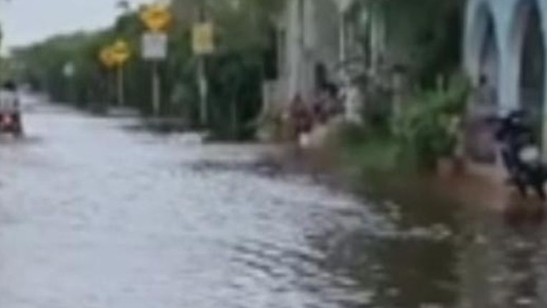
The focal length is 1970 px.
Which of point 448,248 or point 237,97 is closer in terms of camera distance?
point 448,248

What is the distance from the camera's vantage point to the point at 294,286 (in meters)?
15.5

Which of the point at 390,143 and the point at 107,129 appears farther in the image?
the point at 107,129

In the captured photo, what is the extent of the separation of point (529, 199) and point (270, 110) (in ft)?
98.0

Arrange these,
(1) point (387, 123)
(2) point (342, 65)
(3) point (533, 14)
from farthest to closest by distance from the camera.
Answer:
(2) point (342, 65) > (1) point (387, 123) > (3) point (533, 14)

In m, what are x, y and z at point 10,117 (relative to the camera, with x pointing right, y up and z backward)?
(-6.78, 0.94, -50.63)

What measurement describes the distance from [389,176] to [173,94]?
39725mm

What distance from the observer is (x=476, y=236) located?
20.5m

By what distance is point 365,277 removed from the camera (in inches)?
638

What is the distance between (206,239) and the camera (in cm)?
1985

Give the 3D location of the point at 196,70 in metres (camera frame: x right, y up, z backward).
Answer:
(-2.47, 2.71, -63.37)

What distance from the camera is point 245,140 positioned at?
51221 millimetres

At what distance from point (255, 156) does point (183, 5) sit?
122 ft

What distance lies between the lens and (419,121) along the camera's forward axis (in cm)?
3399

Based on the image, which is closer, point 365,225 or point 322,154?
point 365,225

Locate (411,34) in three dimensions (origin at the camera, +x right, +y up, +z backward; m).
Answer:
(2.73, 2.36, -39.04)

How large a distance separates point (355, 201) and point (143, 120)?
46194 mm

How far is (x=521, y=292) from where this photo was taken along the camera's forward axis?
15.3 meters

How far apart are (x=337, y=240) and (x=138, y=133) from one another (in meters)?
34.6

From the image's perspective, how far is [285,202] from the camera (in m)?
25.6

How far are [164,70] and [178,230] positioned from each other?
55.9 metres

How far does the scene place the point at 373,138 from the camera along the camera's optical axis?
4093 centimetres

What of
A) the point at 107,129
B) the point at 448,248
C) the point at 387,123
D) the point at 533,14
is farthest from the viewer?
the point at 107,129
